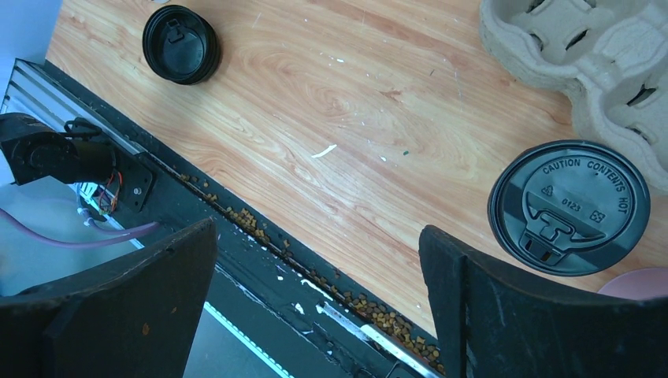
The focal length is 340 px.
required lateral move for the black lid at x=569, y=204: Right.
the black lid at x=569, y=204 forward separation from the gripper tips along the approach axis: 1.8 inches.
